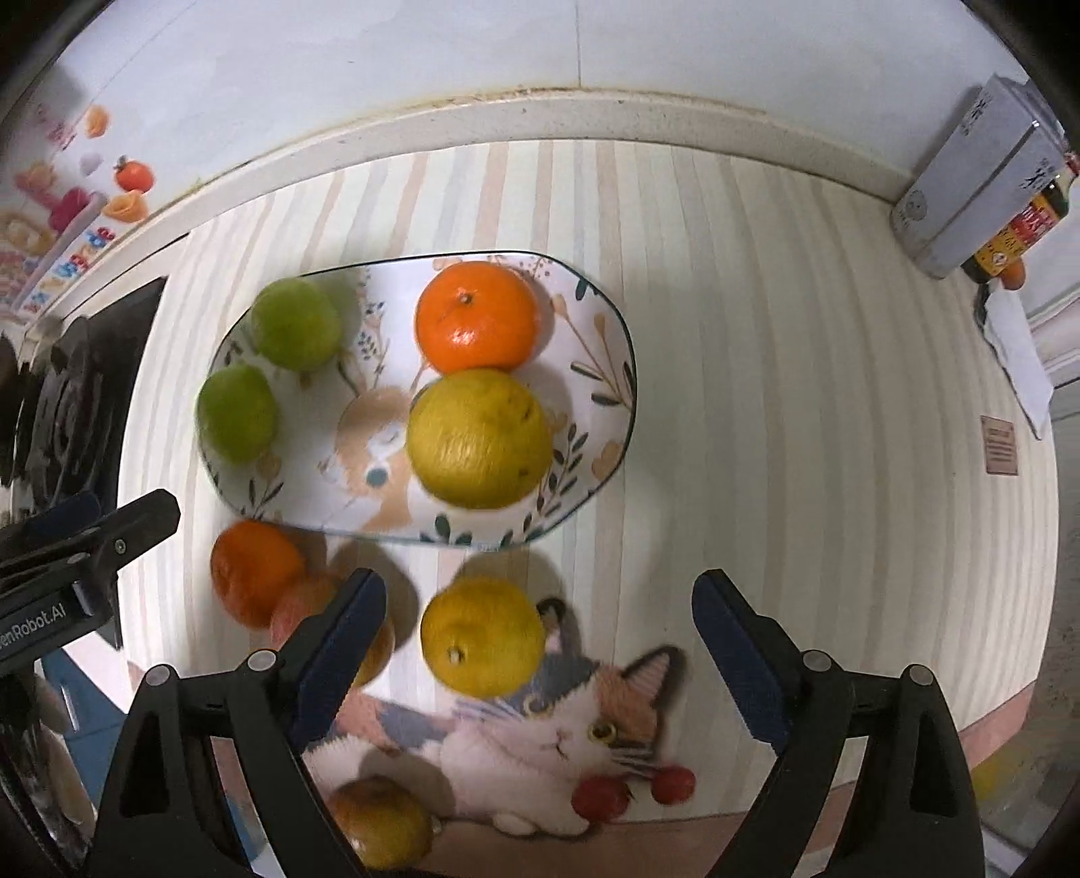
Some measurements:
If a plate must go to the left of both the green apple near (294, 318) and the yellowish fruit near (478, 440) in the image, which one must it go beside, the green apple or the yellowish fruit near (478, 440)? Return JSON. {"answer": "the green apple"}
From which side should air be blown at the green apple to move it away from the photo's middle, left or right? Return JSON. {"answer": "right"}
